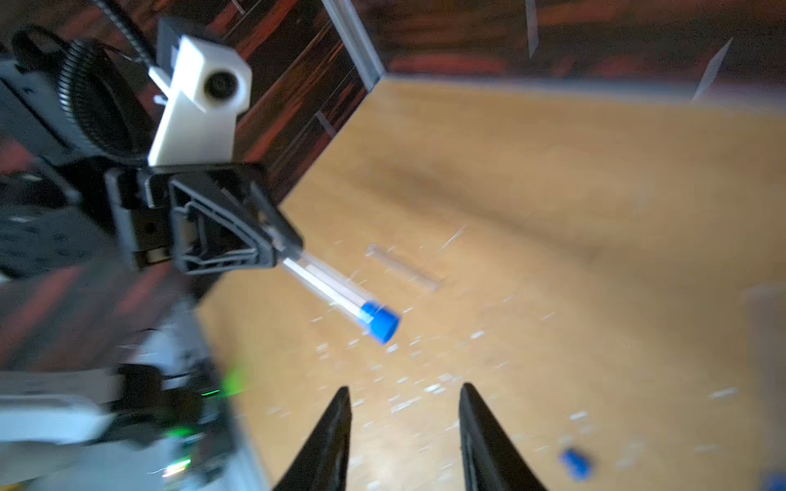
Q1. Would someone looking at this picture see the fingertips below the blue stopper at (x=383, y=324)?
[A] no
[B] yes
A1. B

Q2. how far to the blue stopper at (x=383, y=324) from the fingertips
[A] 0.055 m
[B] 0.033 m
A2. A

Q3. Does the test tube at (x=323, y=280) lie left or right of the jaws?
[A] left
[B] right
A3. A

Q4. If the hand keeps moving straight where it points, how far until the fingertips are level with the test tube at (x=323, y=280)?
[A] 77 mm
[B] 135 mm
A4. A

